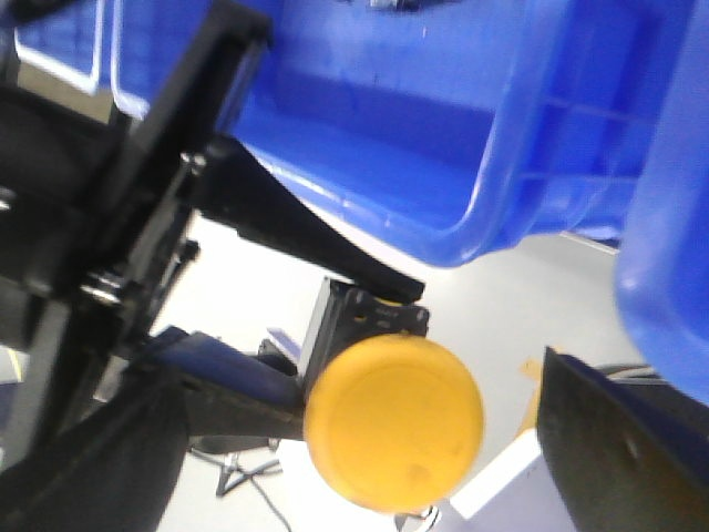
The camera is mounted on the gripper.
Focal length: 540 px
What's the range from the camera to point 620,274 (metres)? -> 0.160 m.
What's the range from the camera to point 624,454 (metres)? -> 0.084 m.
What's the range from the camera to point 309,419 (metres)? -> 0.121 m.
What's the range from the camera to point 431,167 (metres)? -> 0.411 m.
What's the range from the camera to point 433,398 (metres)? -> 0.121 m.
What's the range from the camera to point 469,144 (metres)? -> 0.392 m.
